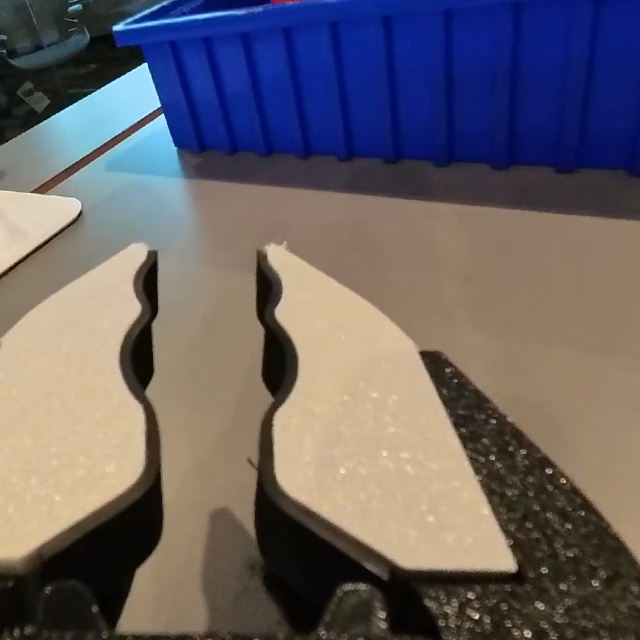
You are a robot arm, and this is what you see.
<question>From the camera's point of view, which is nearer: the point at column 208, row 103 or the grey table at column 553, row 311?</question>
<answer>the grey table at column 553, row 311</answer>
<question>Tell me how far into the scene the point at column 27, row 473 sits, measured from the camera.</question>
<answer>67 millimeters</answer>
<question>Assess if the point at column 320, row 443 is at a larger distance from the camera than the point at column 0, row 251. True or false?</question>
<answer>false</answer>
